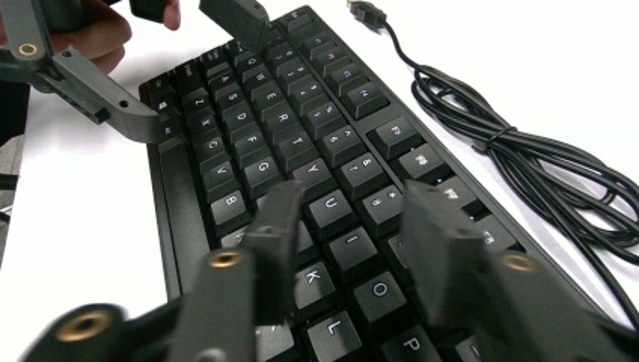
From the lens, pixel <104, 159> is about 20 centimetres away.
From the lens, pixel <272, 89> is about 18 centimetres away.
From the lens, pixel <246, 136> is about 16 centimetres away.
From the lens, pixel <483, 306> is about 6 centimetres away.
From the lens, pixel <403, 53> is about 19 centimetres away.
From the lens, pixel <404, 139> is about 14 centimetres away.
